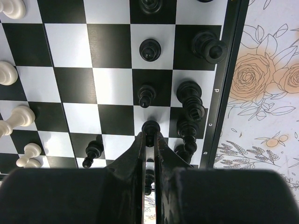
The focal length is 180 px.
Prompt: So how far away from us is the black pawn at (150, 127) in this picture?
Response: approx. 15.6cm

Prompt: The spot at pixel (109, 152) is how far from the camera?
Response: approx. 18.4cm

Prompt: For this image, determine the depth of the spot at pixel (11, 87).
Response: approx. 15.8cm

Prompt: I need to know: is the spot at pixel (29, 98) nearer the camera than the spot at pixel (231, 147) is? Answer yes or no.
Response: yes

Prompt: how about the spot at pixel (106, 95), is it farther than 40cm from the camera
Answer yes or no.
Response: no

